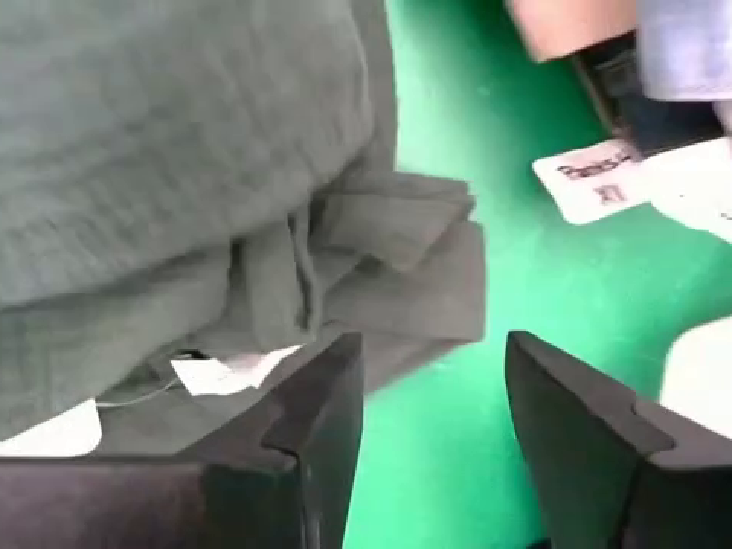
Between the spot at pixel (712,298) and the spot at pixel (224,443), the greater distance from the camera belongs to the spot at pixel (712,298).
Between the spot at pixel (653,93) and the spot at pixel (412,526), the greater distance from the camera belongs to the spot at pixel (412,526).
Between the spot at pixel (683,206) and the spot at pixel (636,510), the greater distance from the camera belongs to the spot at pixel (683,206).
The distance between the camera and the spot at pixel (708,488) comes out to 48 millimetres.
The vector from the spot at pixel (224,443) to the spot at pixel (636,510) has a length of 52 millimetres.
